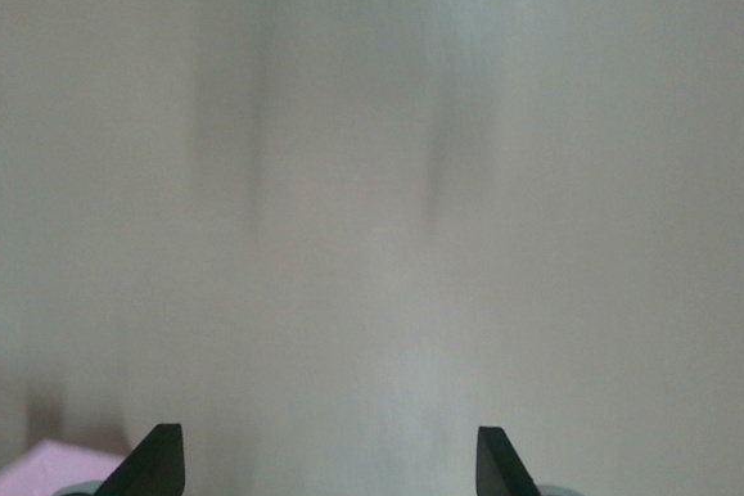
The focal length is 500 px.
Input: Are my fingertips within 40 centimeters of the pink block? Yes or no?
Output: Yes.
